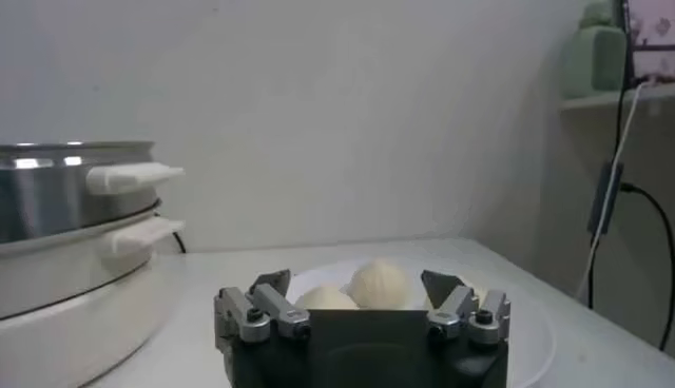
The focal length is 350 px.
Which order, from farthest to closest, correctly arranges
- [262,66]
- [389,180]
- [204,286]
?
[389,180]
[262,66]
[204,286]

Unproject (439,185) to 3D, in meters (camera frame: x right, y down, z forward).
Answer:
(0.204, -0.027, 0.728)

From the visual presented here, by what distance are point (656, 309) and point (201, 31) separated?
1089mm

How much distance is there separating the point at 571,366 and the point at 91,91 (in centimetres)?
82.4

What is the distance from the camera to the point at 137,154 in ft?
1.15

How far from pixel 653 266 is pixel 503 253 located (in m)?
0.30

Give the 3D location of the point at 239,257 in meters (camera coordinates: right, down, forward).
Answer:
(-0.192, 0.113, 0.660)

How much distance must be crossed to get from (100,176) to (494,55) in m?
0.69

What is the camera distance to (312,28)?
65.1 cm

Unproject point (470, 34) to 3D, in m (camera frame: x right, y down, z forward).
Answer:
(0.251, -0.318, 0.674)

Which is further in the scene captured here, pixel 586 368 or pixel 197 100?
pixel 197 100

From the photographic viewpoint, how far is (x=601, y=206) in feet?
1.84

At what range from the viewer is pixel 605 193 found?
556 mm

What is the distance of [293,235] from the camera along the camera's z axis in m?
0.72

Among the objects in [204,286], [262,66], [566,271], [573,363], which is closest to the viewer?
[573,363]

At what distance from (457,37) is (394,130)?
0.21 meters

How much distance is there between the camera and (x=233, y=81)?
0.66 meters

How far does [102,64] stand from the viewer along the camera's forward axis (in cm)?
63.4

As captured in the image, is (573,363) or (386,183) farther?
(386,183)

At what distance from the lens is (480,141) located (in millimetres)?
717

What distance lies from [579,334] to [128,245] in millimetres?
462

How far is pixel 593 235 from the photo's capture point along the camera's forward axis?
580mm

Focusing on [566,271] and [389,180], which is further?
[566,271]
